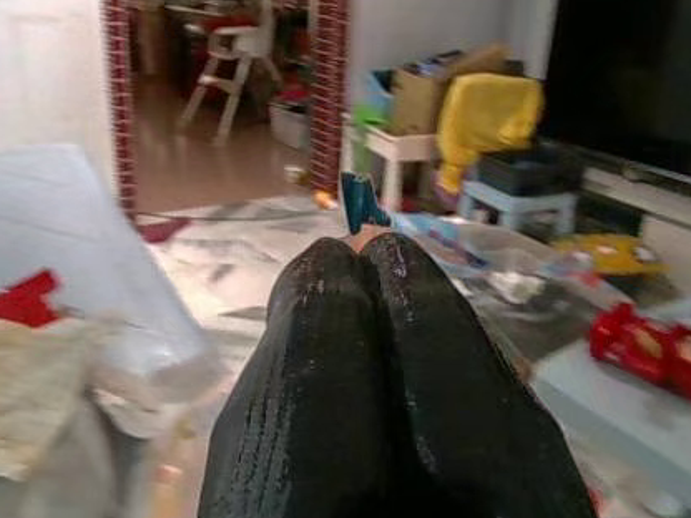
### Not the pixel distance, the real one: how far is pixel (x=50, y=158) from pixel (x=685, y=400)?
90.1 cm.

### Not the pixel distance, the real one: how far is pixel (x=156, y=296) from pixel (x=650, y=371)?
67.3 cm.

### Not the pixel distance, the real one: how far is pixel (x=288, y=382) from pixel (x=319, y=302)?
1.3 cm.

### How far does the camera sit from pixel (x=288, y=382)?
6.3 cm.

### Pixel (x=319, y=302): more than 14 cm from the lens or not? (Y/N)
N.

